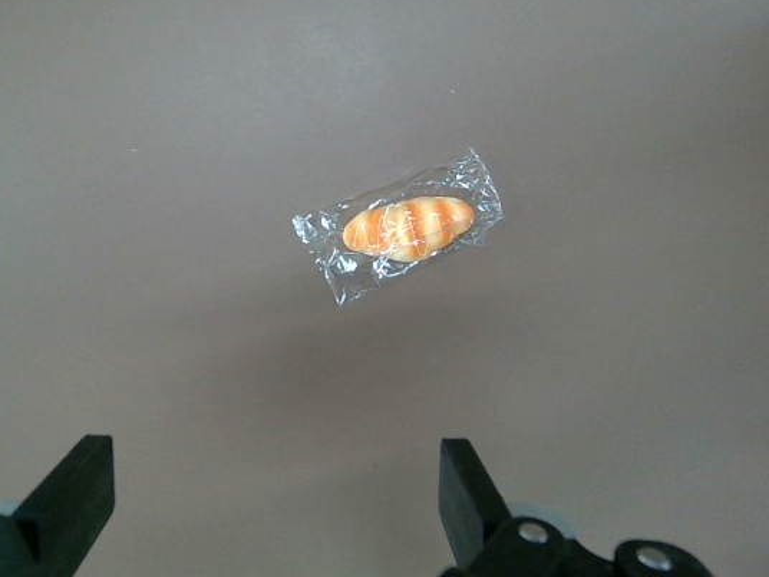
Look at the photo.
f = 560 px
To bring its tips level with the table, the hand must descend 0.430 metres.
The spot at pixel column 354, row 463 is 0.000 metres above the table.
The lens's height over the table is 0.585 metres.
